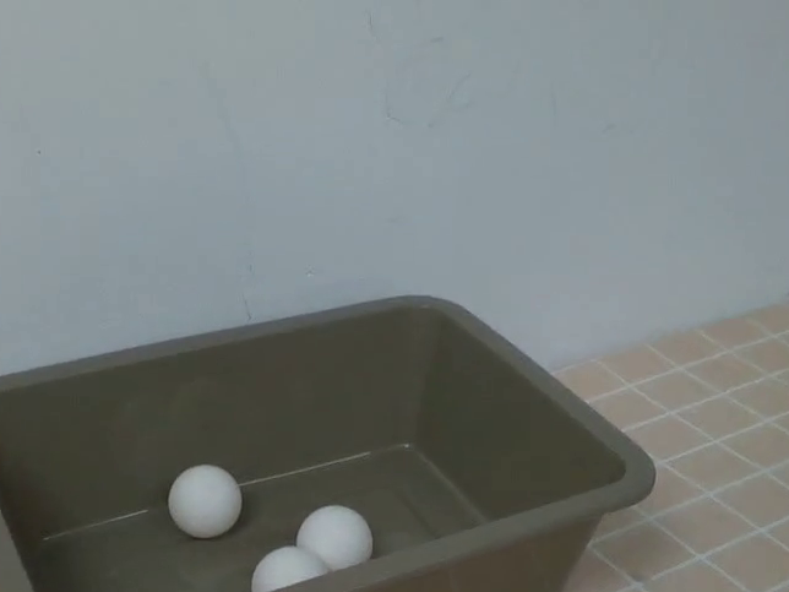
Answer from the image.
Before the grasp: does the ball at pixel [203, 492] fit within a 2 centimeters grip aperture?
No.
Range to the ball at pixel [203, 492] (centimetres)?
Roughly 59.7 centimeters.
